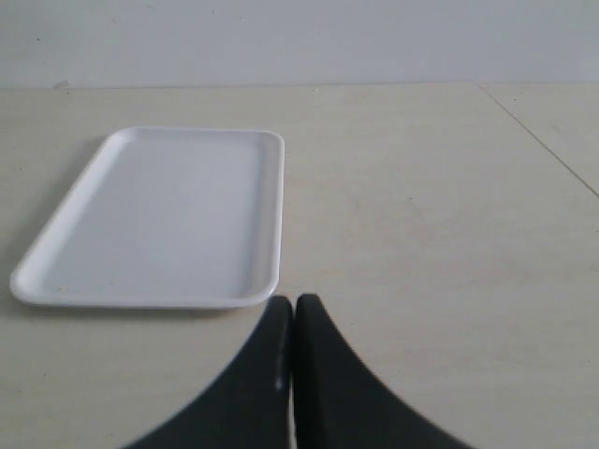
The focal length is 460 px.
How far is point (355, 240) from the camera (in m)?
0.400
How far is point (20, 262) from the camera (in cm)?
36.4
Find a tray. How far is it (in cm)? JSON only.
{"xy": [167, 222], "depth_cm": 40.9}
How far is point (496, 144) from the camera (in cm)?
54.6
